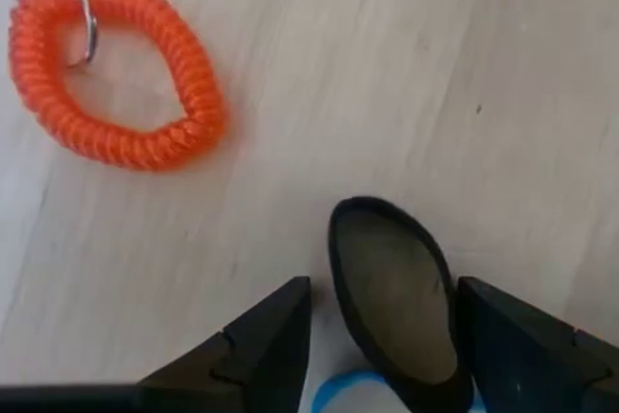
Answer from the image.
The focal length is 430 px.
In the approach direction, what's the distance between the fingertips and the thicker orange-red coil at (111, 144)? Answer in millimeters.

7 millimeters

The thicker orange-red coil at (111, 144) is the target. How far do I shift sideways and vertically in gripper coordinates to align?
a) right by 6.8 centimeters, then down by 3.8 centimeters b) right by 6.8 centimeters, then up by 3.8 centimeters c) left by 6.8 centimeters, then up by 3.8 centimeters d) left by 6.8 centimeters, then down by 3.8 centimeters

c

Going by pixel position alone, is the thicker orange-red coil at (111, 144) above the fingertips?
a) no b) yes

b

